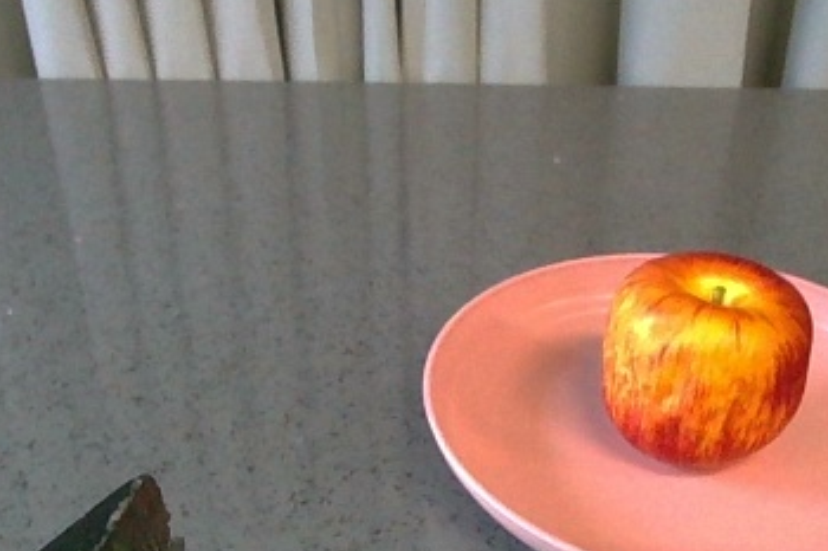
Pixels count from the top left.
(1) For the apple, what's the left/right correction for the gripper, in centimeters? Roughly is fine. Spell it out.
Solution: seven centimetres right
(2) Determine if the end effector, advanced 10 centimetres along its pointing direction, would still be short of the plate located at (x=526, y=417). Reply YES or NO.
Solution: YES
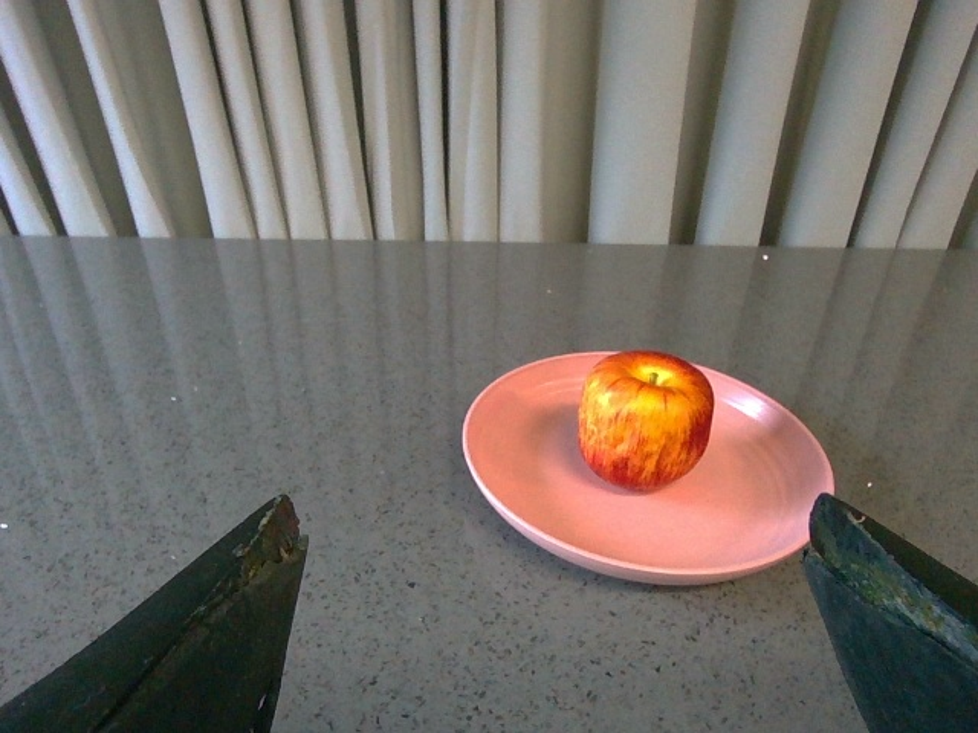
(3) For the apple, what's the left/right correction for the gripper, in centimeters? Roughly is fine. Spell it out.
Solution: seven centimetres right
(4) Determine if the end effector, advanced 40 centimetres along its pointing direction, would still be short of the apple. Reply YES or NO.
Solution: NO
